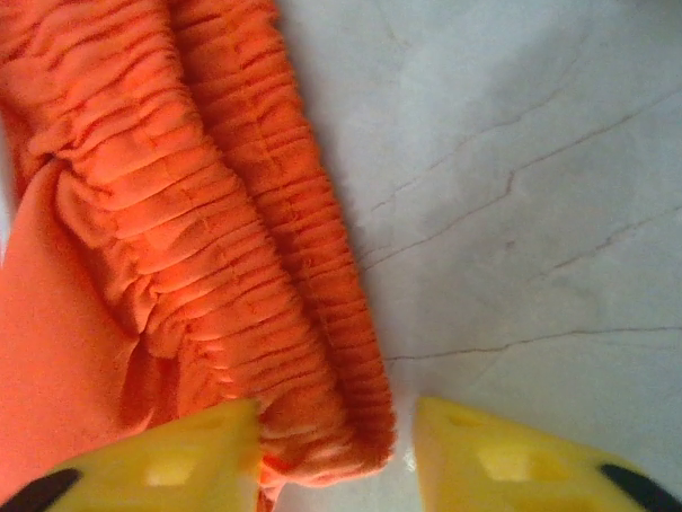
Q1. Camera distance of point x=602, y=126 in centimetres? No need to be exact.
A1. 7 cm.

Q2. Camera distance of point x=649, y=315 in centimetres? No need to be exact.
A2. 7 cm.

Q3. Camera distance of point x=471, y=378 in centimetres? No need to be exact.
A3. 9 cm.

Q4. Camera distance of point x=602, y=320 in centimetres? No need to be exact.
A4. 7 cm.

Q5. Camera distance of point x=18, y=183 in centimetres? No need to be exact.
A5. 9 cm.

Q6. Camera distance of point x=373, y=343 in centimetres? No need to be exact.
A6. 9 cm.

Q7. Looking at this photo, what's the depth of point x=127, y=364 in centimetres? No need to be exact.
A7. 9 cm.

